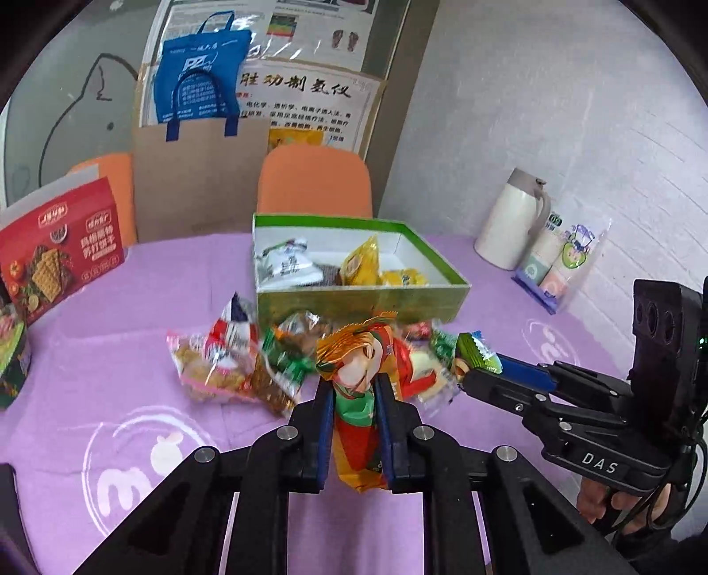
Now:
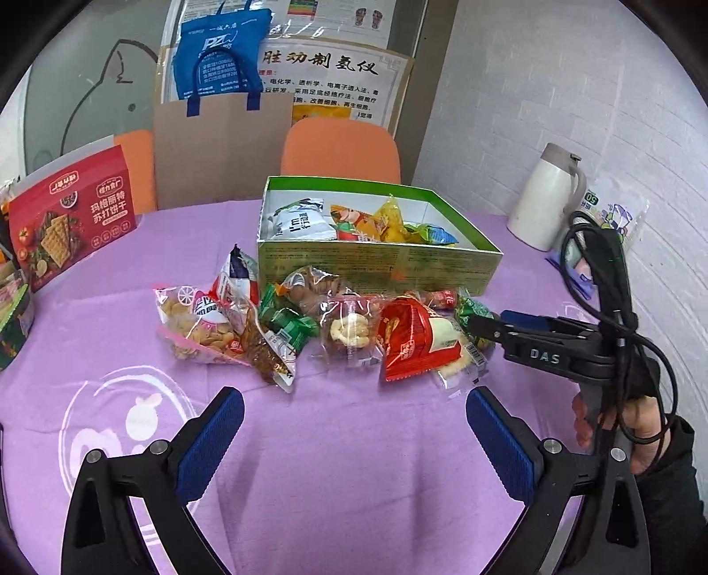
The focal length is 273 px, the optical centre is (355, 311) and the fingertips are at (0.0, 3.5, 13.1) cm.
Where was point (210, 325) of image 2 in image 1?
[225, 371]
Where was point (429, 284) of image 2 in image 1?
[406, 317]
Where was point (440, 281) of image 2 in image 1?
[416, 314]
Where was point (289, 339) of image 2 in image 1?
[292, 377]
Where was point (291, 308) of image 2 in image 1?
[292, 350]
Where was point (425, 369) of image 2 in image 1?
[407, 396]
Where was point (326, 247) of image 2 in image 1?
[317, 294]
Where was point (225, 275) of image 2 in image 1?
[228, 321]
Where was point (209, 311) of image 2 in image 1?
[222, 357]
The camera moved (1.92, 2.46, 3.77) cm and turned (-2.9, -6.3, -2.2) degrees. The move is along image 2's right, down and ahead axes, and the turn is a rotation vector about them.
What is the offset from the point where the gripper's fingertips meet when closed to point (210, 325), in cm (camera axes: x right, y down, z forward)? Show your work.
In image 1: (225, 371)
Lens distortion: large, but it mostly cancels out here
Corrected for the turn = (225, 371) rotated by (2.9, 6.3, 2.2) degrees = (259, 350)
Disparity in x = 259 − 210 = 49 px
Pixels from centre = 259 − 355 = -96 px
Depth = (focal length × move right − pixels from centre × move ahead) / disparity = (273 × 1.92 − (-96) × 3.77) / 49 = (524.16 − (-361.92)) / 49 = 886.08 / 49 = 18.1 cm
Right of the camera ≈ -10.7 cm
Down from the camera ≈ 1.1 cm
Offset = (right, down, depth) − fingertips = (-10.7, 1.1, 18.1) − (0.0, 3.5, 13.1) = (-10.7, -2.4, 5.0) cm
Would the fingertips close on that exact spot? no
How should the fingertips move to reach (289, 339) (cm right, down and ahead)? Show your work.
In image 1: (292, 377)
Lens distortion: small
Corrected for the turn = (292, 377) rotated by (2.9, 6.3, 2.2) degrees = (321, 360)
Disparity in x = 321 − 289 = 32 px
Pixels from centre = 321 − 355 = -34 px
Depth = (focal length × move right − pixels from centre × move ahead) / disparity = (273 × 1.92 − (-34) × 3.77) / 32 = (524.16 − (-128.18)) / 32 = 652.34 / 32 = 20.4 cm
Right of the camera = (x − centre x) × depth / focal length = (289 − 355) × 20.4 / 273 = -4.9 cm
Down from the camera = (y − centre y) × depth / focal length = (339 − 311) × 20.4 / 273 = 2.1 cm
Offset = (right, down, depth) − fingertips = (-4.9, 2.1, 20.4) − (0.0, 3.5, 13.1) = (-4.9, -1.4, 7.3) cm
Would the fingertips close on that exact spot? no
